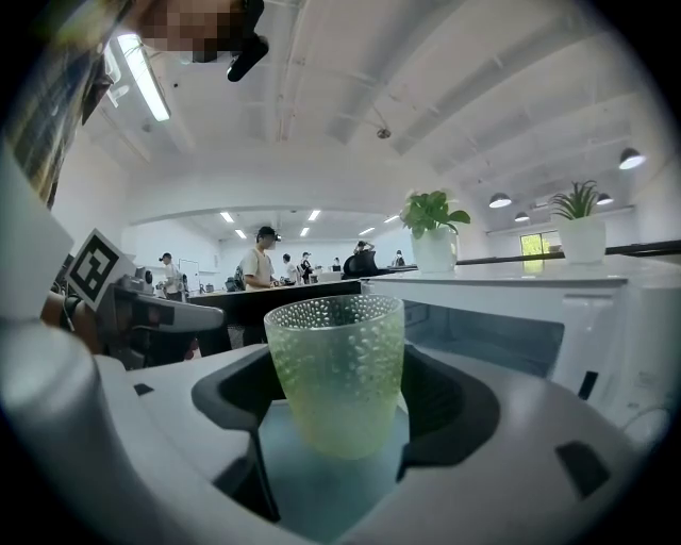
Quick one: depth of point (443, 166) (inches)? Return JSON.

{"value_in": 123.1}

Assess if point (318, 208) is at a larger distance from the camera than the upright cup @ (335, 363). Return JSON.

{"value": true}

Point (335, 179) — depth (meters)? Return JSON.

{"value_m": 2.711}

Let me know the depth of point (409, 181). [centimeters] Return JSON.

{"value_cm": 329.1}

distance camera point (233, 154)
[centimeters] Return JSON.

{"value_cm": 202.5}

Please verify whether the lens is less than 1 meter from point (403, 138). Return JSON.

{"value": false}

